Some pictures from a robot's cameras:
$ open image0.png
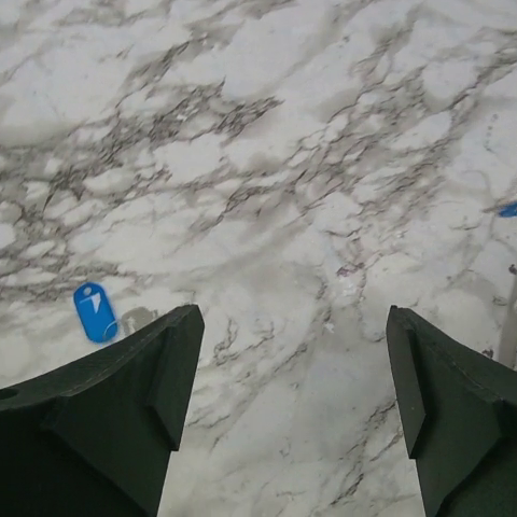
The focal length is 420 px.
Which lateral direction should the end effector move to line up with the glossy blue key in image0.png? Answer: Left.
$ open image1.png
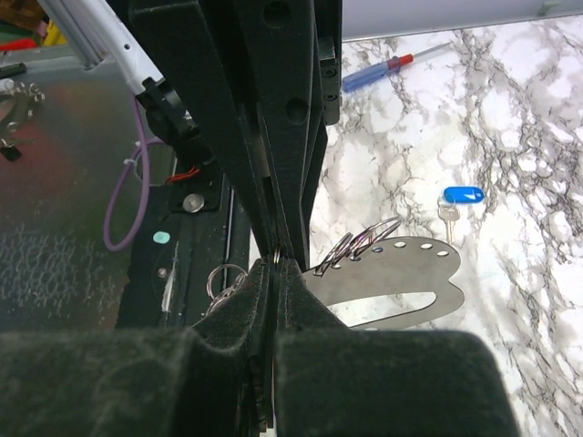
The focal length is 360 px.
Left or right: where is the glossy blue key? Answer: Right.
